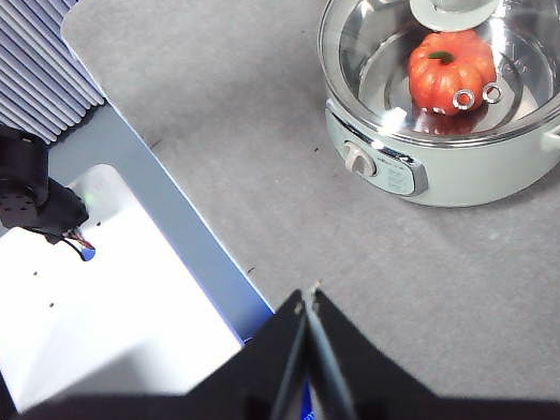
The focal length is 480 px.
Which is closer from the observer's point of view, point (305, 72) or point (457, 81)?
point (457, 81)

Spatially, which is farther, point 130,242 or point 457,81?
point 130,242

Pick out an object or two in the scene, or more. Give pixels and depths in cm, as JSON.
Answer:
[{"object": "pot", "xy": [461, 174], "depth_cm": 39.9}, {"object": "lid", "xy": [385, 17], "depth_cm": 49.9}]

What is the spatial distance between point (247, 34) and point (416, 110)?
29.1 cm

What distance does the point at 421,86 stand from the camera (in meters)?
0.449

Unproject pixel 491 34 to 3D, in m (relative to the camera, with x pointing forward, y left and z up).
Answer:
(0.485, -0.216, 0.180)

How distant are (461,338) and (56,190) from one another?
453 millimetres

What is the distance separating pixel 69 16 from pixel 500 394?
79.2cm

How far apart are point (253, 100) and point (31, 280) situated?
1.121 ft

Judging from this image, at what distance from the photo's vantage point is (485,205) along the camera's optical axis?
47.8cm

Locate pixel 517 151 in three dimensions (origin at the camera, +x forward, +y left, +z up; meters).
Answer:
(0.374, -0.188, 0.046)

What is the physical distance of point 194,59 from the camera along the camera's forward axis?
67.3 centimetres

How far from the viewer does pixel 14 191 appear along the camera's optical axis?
476 millimetres

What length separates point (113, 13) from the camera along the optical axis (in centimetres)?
75.9

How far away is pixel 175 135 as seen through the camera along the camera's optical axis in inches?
24.68

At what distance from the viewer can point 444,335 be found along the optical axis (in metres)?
0.441

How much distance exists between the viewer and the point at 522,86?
1.566 ft

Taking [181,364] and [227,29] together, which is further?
[227,29]
